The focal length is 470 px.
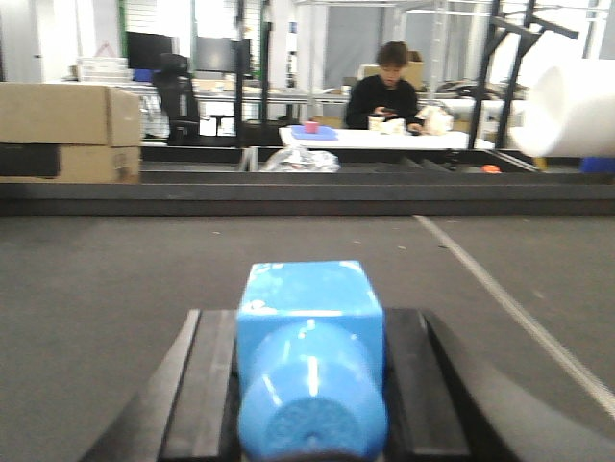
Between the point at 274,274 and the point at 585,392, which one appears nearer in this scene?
the point at 274,274

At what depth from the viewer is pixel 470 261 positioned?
92.1 cm

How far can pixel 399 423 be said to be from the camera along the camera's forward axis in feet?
0.267

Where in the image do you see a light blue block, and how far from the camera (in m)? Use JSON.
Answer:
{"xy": [309, 332], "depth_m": 0.089}

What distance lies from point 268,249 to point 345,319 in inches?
33.45

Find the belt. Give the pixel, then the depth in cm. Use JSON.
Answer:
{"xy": [116, 270], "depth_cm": 82.9}

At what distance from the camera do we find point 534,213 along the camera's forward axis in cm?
121.6

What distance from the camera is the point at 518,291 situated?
0.811 meters

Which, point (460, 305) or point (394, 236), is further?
point (394, 236)

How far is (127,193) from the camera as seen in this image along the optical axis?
1.077m

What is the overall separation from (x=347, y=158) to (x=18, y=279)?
1.554m

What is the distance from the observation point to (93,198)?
107.5 centimetres

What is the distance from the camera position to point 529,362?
0.624 meters

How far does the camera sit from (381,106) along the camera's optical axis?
2772 millimetres

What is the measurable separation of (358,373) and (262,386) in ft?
0.054

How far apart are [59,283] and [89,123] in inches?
16.47

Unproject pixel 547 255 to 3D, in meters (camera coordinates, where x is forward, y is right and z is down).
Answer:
(0.954, 0.477, 0.080)

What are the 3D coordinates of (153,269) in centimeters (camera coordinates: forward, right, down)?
(84.2, -26.9, 9.4)
